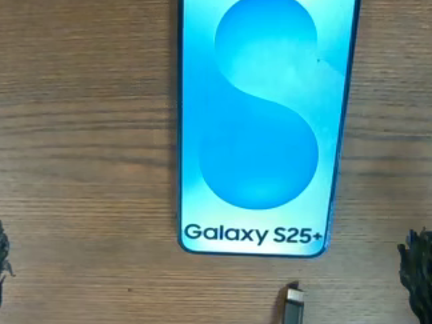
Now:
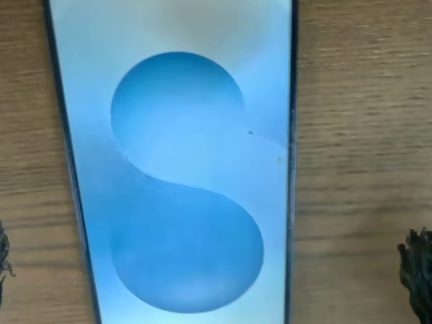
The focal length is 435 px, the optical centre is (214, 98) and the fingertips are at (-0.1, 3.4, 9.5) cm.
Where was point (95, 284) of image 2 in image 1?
[181, 179]
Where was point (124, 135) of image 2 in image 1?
[224, 56]
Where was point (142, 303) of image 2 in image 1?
[216, 197]
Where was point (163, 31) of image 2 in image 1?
out of view
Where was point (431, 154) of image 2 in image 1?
out of view
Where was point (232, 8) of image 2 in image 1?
out of view
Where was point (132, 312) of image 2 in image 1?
[208, 205]
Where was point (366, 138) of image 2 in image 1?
[404, 77]
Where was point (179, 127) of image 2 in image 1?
[265, 52]
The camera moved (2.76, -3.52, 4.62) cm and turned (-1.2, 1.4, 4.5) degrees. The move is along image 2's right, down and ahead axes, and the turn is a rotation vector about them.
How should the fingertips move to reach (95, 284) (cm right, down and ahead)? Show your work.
Match in image 1: (181, 179)
Lens distortion: small
With the camera's turn undone = (181, 179) rotated by (1.2, -1.4, -4.5) degrees = (177, 173)
Disparity in y = 173 - 284 = -111 px
Pixels from centre = 173 - 98 = 75 px
Depth = (focal length * move down - pixels from centre * move ahead) / disparity = (435 * (-3.52) - 75 * 4.62) / (-111) = (-1531.2 - 346.5) / (-111) = -1877.7 / (-111) = 16.9 cm
Right of the camera = (x - centre x) * depth / focal length = (95 - 214) * 16.9 / 435 = -4.6 cm
Down from the camera = (y - centre y) * depth / focal length = (284 - 98) * 16.9 / 435 = 7.2 cm
From the fingertips = (right, down, depth) - fingertips = (-4.6, 7.2, 16.9) - (-0.1, 3.4, 9.5) = (-4.5, 3.8, 7.4) cm
Between the fingers? no
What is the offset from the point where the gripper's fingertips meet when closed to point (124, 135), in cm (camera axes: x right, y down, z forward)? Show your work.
Match in image 1: (224, 56)
Lens distortion: small
With the camera's turn undone = (224, 56) rotated by (1.2, -1.4, -4.5) degrees = (210, 47)
Disparity in y = 47 - 135 = -88 px
Pixels from centre = 47 - 98 = -51 px
Depth = (focal length * move down - pixels from centre * move ahead) / disparity = (435 * (-3.52) - (-51) * 4.62) / (-88) = (-1531.2 - (-235.62)) / (-88) = -1295.58 / (-88) = 14.7 cm
Right of the camera = (x - centre x) * depth / focal length = (124 - 214) * 14.7 / 435 = -3.0 cm
Down from the camera = (y - centre y) * depth / focal length = (135 - 98) * 14.7 / 435 = 1.3 cm
From the fingertips = (right, down, depth) - fingertips = (-3.0, 1.3, 14.7) - (-0.1, 3.4, 9.5) = (-2.9, -2.1, 5.2) cm
Between the fingers? no
